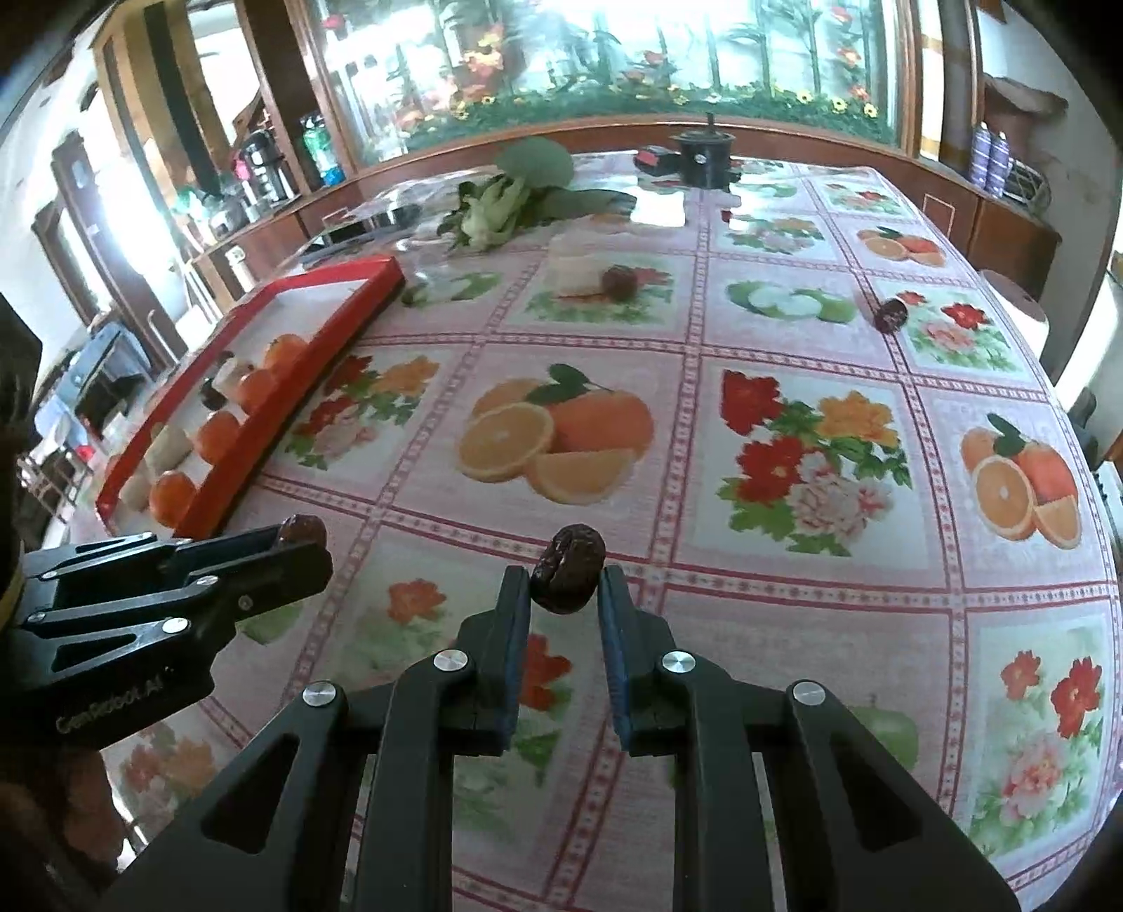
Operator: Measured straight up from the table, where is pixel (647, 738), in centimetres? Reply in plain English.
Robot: Measured up from the table, pixel (647, 738) is at 5.8 centimetres.
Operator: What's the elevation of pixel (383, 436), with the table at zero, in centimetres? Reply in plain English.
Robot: Pixel (383, 436) is 0.0 centimetres above the table.
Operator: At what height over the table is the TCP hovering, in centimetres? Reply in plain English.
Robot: The fingertips are 1.7 centimetres off the table.
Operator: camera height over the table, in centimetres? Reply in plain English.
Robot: The camera is 14.1 centimetres above the table.
